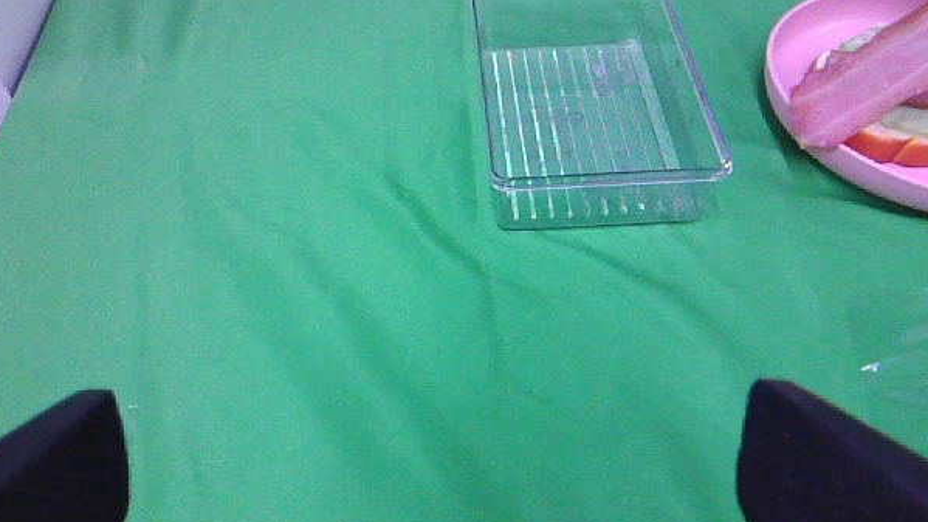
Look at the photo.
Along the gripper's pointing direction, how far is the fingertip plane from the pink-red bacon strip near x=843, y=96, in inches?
Close to 13.7 in.
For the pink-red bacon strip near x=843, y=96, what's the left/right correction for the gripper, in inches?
9.7 in right.
